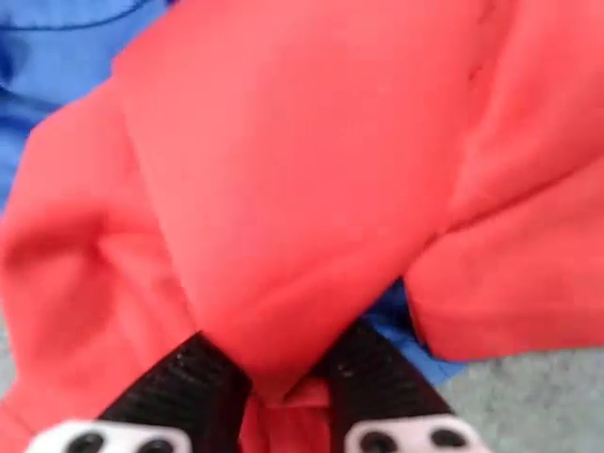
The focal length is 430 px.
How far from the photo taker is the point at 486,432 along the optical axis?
12.4cm

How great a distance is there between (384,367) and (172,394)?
0.04 meters

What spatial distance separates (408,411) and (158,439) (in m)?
0.04

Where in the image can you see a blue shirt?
(57, 28)

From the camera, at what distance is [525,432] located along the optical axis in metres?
0.12

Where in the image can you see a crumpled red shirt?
[311, 180]

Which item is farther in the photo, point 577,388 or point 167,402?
point 577,388

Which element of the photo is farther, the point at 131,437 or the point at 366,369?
the point at 366,369

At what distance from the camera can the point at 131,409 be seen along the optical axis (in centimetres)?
8.1

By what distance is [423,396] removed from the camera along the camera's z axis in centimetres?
8.4

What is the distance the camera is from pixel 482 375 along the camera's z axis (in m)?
0.12

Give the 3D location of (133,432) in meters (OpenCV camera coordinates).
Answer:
(-0.027, 0.035, 0.073)

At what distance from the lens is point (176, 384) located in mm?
88

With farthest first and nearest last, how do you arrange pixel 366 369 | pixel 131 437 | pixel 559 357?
pixel 559 357, pixel 366 369, pixel 131 437

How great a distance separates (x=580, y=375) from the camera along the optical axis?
120 millimetres

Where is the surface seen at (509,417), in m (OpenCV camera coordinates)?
(0.062, 0.056, 0.123)

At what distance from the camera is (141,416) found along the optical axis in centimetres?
8.0

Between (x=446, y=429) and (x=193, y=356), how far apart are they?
0.179 ft
